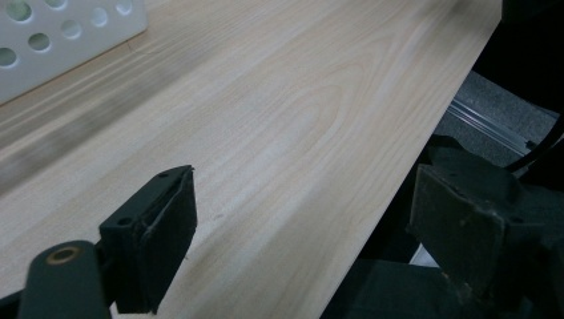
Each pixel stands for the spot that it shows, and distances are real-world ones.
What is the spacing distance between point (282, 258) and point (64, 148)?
0.111 m

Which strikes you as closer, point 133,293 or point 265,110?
point 133,293

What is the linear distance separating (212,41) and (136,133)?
3.17 inches

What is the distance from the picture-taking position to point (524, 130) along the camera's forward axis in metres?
1.141

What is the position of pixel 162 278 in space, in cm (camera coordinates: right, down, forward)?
(-3.0, 3.0, 7.3)

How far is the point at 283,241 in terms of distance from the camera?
12.7cm

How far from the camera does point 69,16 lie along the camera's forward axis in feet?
0.440

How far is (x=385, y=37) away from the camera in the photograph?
21.9 centimetres

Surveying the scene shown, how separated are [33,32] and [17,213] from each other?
7.9 centimetres

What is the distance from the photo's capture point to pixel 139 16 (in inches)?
6.49

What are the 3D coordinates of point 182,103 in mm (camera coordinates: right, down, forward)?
(-53, -31, 155)

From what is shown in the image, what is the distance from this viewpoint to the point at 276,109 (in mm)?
164

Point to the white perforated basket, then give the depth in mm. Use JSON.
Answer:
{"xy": [60, 33], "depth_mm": 136}

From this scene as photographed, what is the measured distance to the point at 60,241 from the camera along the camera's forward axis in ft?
0.366

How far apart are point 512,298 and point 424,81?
17.0 centimetres

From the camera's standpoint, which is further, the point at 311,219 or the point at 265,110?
the point at 265,110

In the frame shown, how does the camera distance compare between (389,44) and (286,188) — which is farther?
(389,44)

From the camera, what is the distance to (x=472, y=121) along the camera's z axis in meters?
1.137
